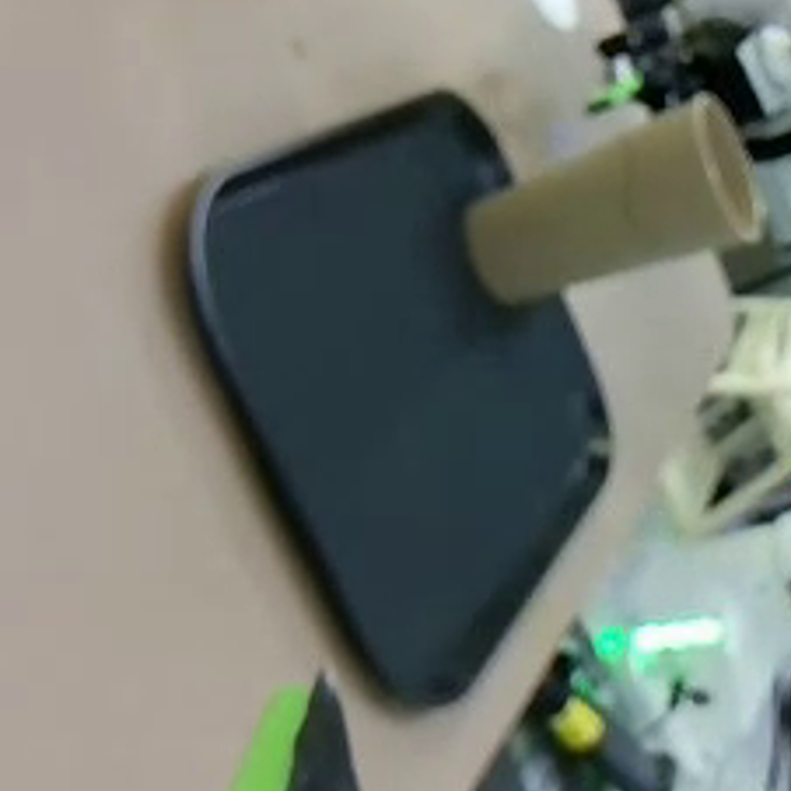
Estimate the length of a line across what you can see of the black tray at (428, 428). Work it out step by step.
Real size ≈ 26.2 cm
Opposite edges: (308, 144), (512, 620)
Size in the image = √((512 - 308)² + (620 - 144)²) = 518 px
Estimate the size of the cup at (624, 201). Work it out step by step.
Real size ≈ 17.0 cm
Opposite edges: (471, 250), (748, 163)
Size in the image = √((748 - 471)² + (250 - 163)²) = 290 px
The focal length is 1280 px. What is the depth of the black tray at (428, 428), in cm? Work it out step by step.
Depth = focal length · real size / size in the image = 1280 · 26.2 / 518 = 64.7 cm
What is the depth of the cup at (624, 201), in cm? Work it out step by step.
Depth = focal length · real size / size in the image = 1280 · 17.0 / 290 = 75.0 cm
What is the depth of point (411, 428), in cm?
63.3
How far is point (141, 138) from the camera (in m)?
0.514
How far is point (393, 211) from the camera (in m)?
0.685
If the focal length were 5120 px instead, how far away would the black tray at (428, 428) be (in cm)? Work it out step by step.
Depth = focal length · real size / size in the image = 5120 · 26.2 / 518 = 259.0 cm
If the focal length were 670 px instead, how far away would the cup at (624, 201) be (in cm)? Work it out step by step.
Depth = focal length · real size / size in the image = 670 · 17.0 / 290 = 39.3 cm
